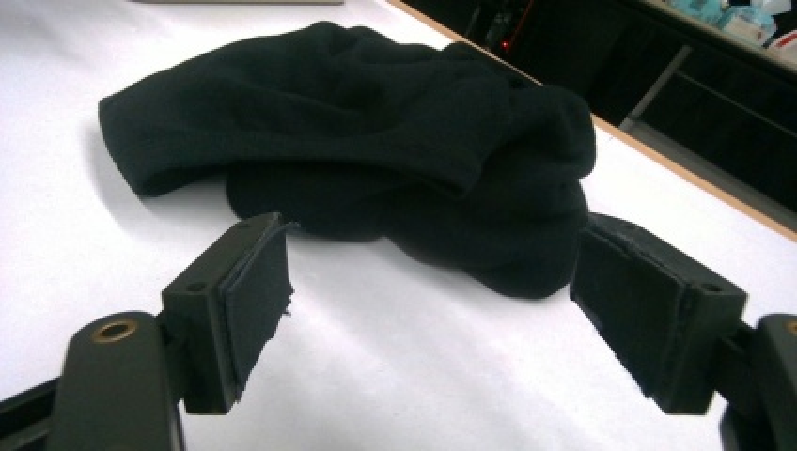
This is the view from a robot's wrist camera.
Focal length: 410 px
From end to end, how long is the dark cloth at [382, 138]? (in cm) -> Around 21.6 centimetres long.
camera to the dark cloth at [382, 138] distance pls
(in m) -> About 0.159 metres.
